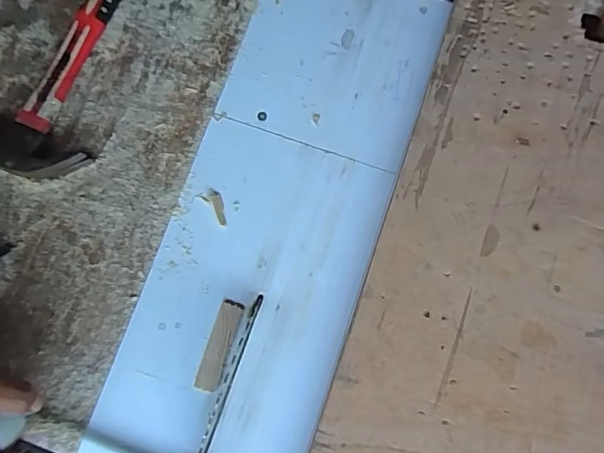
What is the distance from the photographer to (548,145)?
15.95 inches

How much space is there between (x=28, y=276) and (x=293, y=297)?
8.28 inches

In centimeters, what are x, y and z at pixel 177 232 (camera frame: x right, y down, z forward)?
(-10.0, 0.5, 40.8)

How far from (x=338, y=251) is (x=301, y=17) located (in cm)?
20.5

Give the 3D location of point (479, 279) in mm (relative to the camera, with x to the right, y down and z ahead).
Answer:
(134, 40, 385)

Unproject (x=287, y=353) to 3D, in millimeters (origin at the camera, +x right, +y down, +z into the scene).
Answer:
(-11, 98, 392)

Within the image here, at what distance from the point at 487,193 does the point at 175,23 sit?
297mm

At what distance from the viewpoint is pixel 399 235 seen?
39.0 cm

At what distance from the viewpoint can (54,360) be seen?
392mm

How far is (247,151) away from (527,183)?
22.5cm

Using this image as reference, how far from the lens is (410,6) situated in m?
0.444

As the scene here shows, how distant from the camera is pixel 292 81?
432 mm

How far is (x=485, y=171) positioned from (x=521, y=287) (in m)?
0.094

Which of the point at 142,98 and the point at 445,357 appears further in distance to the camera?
the point at 142,98

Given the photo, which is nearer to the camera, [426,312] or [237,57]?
[426,312]

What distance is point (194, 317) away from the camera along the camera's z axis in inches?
15.59

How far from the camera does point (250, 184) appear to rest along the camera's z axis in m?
0.415

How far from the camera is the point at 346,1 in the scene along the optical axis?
44.5 centimetres

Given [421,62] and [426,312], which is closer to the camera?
[426,312]

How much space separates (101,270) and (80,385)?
0.088 m

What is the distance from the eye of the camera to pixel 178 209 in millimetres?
412
